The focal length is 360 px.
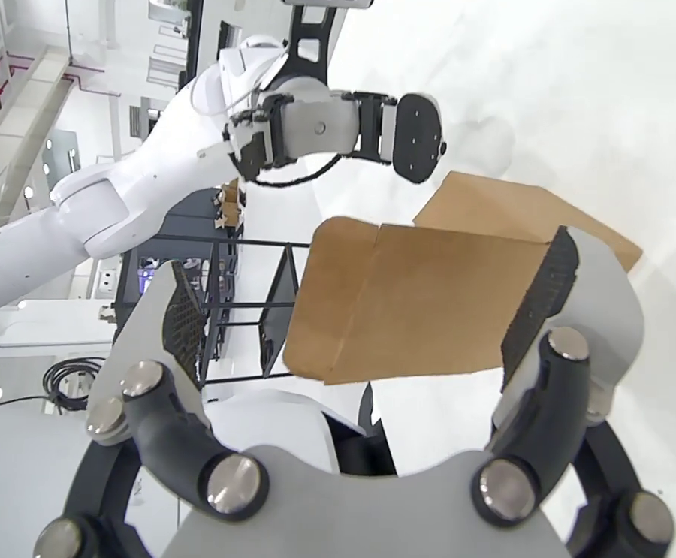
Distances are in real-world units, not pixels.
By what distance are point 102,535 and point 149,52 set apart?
22.405 ft

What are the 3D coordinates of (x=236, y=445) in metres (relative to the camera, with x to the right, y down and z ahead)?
(-0.120, 0.195, 0.461)

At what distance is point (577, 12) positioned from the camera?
0.193 m

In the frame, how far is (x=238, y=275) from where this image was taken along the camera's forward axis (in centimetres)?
469.7

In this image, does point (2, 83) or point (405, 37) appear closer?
point (405, 37)

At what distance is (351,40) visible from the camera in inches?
19.85

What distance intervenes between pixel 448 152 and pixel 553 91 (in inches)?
4.48

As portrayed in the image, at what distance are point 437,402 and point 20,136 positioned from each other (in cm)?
671.8

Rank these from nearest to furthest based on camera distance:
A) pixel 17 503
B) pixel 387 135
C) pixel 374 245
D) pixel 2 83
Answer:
pixel 374 245, pixel 387 135, pixel 17 503, pixel 2 83

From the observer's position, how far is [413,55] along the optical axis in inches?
14.33

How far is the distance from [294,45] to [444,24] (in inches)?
6.12

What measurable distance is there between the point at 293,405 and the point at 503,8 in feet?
1.736

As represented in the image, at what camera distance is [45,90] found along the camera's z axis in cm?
513.7

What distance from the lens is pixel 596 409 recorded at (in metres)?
0.074

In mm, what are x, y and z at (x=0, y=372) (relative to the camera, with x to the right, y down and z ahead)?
(-4106, 1130, 4723)

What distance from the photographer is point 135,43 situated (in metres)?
5.161

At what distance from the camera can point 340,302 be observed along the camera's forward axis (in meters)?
0.134

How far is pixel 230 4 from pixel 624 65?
787 mm

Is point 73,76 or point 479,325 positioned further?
point 73,76

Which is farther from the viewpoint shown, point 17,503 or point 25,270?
point 25,270

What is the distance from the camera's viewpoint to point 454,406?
12.46 inches

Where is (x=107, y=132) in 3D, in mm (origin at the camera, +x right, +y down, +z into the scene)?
(-3577, -2257, 5636)

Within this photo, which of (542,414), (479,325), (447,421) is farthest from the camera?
(447,421)
